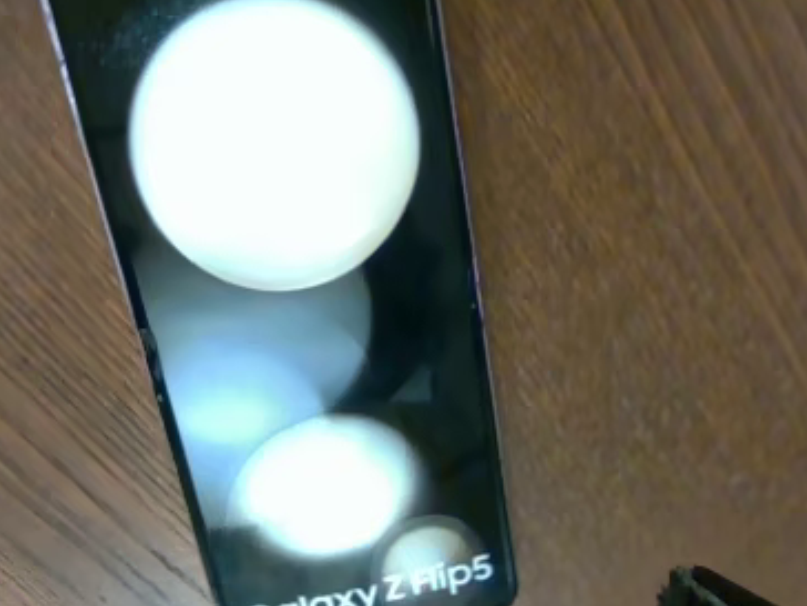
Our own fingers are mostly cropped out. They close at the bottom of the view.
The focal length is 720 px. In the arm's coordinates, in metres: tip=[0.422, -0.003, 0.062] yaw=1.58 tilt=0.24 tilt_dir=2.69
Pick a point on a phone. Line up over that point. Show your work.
Phone: pixel (253, 63)
Going straight down, the gripper lands at: (299, 430)
Gap right in the picture ≈ -0.009 m
Gap up in the picture ≈ 0.075 m
Picture right, in the arm's axes = (cos(yaw), sin(yaw)) = (cos(1.58), sin(1.58)) = (-0.009, 1.000)
Picture up, in the arm's axes = (-sin(yaw), cos(yaw)) = (-1.000, -0.009)
Move = gap right · picture right + gap up · picture up = -0.009 · (-0.009, 1.000) + 0.075 · (-1.000, -0.009) = (-0.075, -0.010) m
Target = tip + move = (0.422, -0.003) + (-0.075, -0.010) = (0.347, -0.013) m
Distance to move = √((-0.075)² + (-0.010)²) = 0.076 m
Lined up already (within 0.02 m)? 0.076 ≥ 0.02, so no
